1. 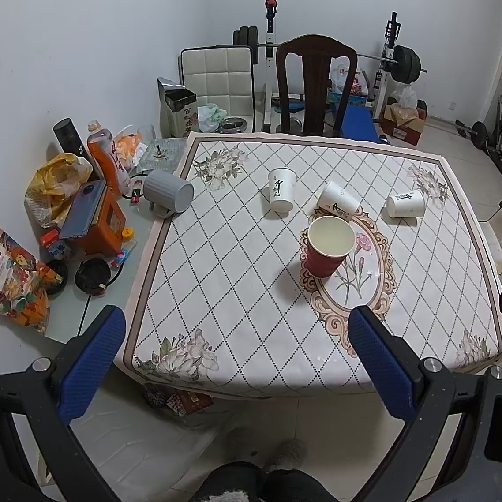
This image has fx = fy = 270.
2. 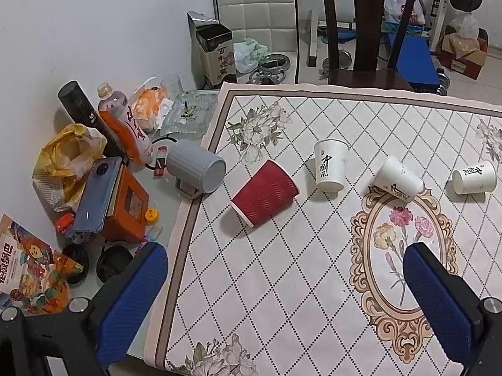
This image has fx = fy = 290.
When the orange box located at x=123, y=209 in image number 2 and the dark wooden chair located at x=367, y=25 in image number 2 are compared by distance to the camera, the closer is the orange box.
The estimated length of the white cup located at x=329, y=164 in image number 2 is 10.8 cm.
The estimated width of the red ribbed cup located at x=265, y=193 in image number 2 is 11.2 cm.
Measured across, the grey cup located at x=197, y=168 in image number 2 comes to 12.5 cm.
